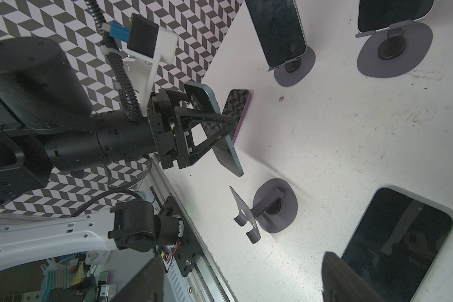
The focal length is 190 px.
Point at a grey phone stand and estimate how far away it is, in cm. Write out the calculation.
Position in the image: (273, 211)
Edges: (237, 215), (297, 205)
Apparent size = √((297 − 237)² + (215 − 205)²) = 61 px
Actual size ≈ 9.9 cm
Depth = focal length × actual size / apparent size = 190 × 9.9 / 61 = 30.8 cm
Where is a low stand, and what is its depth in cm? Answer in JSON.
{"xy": [292, 70], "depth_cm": 38.9}
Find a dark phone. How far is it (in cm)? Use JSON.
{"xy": [238, 101], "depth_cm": 46.0}
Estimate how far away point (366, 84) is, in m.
0.294
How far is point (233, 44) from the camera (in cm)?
55.9
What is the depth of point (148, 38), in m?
0.197
